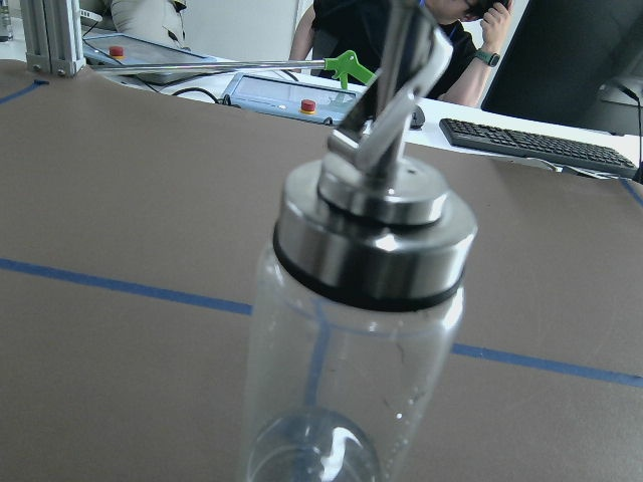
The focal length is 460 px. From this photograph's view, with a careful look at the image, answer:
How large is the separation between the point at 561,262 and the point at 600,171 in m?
0.710

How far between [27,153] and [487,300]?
0.443 m

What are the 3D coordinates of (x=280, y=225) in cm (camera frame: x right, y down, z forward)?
(-1.1, -0.4, 11.7)

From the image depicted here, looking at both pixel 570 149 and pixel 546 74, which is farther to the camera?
pixel 570 149

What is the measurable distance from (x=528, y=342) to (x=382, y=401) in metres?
0.258

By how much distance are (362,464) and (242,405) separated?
130mm

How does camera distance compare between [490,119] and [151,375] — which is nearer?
[151,375]

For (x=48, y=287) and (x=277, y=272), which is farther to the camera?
(x=48, y=287)

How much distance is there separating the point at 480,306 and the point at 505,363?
0.190ft

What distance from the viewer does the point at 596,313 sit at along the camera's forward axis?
38.8 cm

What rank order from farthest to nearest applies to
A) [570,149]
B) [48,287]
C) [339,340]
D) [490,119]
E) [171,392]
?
[490,119] > [570,149] > [48,287] > [171,392] > [339,340]

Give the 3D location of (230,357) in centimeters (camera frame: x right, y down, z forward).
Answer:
(-5.6, 7.2, 28.1)

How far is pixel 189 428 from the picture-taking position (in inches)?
9.35

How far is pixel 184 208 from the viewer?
412mm

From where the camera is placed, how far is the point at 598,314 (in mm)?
387

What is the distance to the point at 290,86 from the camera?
105.5 centimetres

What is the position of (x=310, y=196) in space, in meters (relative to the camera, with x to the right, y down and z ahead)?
(-0.003, -0.011, 0.114)

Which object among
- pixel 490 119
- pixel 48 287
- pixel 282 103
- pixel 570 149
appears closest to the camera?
pixel 48 287

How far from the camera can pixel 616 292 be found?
1.381 ft

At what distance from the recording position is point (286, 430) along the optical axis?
137 mm

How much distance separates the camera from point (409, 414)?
13.2 cm

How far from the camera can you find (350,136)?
0.108 metres
